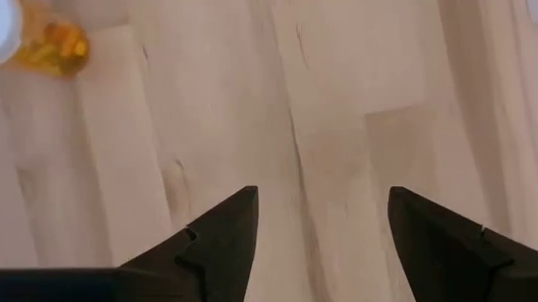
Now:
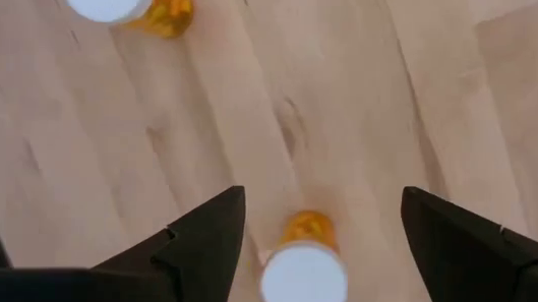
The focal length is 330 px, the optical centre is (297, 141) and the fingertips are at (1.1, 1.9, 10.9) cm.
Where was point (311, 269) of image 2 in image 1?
out of view
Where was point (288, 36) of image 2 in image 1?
[184, 95]
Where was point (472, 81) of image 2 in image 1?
[357, 167]
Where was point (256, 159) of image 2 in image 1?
[136, 216]
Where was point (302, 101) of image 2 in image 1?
[190, 162]
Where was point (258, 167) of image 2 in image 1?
[138, 226]
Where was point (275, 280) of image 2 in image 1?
out of view
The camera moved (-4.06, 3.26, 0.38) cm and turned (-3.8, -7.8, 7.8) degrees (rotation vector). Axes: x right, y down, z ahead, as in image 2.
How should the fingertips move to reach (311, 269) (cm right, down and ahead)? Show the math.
Match in image 1: out of view, so can't triangulate
Depth by eye ≈ 14.7 cm
Right of the camera = (x - centre x) * depth / focal length = (311 - 297) * 14.7 / 330 = 0.6 cm
Down from the camera = (y - centre y) * depth / focal length = (269 - 141) * 14.7 / 330 = 5.7 cm
Offset = (right, down, depth) - fingertips = (0.6, 5.7, 14.7) - (1.1, 1.9, 10.9) = (-0.5, 3.8, 3.8) cm
Between the fingers? no
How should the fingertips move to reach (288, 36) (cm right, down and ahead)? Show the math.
Match in image 1: (184, 95)
Lens distortion: small
Without the rotation = (184, 95) rotated by (3.8, 7.8, -7.8) degrees = (225, 87)
Shift in x = 225 - 288 = -63 px
Pixels from centre = 225 - 297 = -72 px
Depth = (focal length * move right - pixels from centre * move ahead) / shift = (330 * (-4.06) - (-72) * 0.38) / (-63) = (-1339.8 - (-27.36)) / (-63) = -1312.44 / (-63) = 20.8 cm
Right of the camera = (x - centre x) * depth / focal length = (288 - 297) * 20.8 / 330 = -0.6 cm
Down from the camera = (y - centre y) * depth / focal length = (36 - 141) * 20.8 / 330 = -6.6 cm
Offset = (right, down, depth) - fingertips = (-0.6, -6.6, 20.8) - (1.1, 1.9, 10.9) = (-1.7, -8.5, 9.9) cm
Between the fingers? no
